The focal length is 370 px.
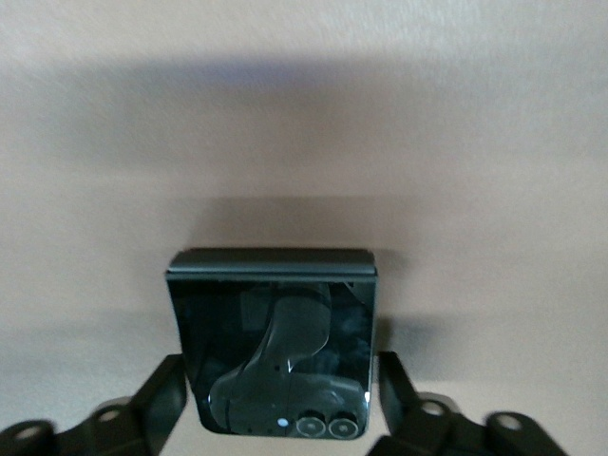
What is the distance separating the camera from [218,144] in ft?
0.402

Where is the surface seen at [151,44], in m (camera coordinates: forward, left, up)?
(0.111, 0.047, 0.056)

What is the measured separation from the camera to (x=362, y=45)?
4.22 inches

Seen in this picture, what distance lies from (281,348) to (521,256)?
93 mm

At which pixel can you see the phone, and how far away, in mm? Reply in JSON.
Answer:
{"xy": [274, 343], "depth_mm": 134}

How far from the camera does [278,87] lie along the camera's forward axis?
114 millimetres

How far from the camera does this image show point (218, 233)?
136 mm

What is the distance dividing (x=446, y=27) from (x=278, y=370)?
0.127 m

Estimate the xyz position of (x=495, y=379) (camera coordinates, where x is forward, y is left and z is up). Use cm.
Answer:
(15.6, -8.1, -6.4)

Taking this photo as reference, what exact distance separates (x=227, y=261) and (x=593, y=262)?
13.1 cm

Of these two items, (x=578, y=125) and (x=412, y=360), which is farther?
(x=412, y=360)

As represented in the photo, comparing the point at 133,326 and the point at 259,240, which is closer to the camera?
the point at 259,240

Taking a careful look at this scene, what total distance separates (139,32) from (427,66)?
87 mm

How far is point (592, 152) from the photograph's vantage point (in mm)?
115

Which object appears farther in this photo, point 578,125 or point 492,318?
point 492,318

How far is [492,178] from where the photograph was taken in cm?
12.1

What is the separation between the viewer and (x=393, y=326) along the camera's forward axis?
0.148 m

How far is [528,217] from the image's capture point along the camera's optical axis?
125 millimetres
